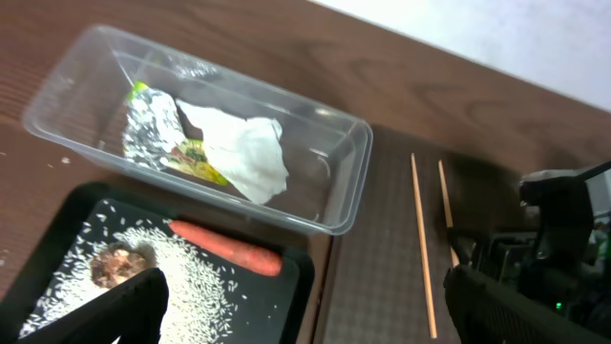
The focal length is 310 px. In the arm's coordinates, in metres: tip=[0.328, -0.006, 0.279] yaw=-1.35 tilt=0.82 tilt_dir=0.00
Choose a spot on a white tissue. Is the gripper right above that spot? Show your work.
White tissue: at (242, 148)
Going straight down, the gripper lands at: (250, 281)
Gap right in the image ≈ -0.021 m
Gap up in the image ≈ 0.154 m
Image right, in the arm's axes = (cos(yaw), sin(yaw)) = (cos(-1.35), sin(-1.35)) = (0.219, -0.976)
Image up, in the arm's axes = (-sin(yaw), cos(yaw)) = (0.976, 0.219)
Move = gap right × image right + gap up × image up = -0.021 × (0.219, -0.976) + 0.154 × (0.976, 0.219) = (0.146, 0.054) m
Target = tip + move = (0.328, -0.006) + (0.146, 0.054) = (0.474, 0.048) m
Length of the move = √(0.146² + 0.054²) = 0.156 m
Lined up (within 0.02 m)? 0.156 ≥ 0.02, so no
